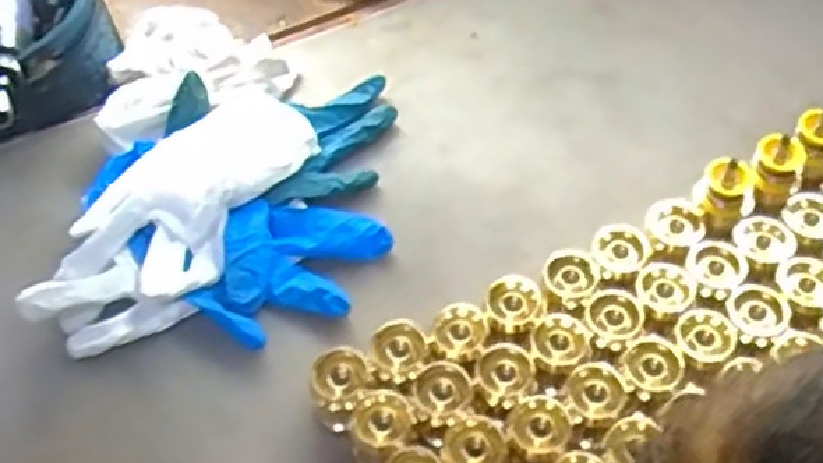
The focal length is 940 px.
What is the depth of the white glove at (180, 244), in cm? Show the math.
Endpoints: (270, 94), (70, 356)
Actual size ≈ 19.4 cm
Size in the image = √((270 - 70)² + (356 - 94)²) = 330 px
Distance from the camera = focal length · actual size / size in the image = 940 · 19.4 / 330 = 55.3 cm
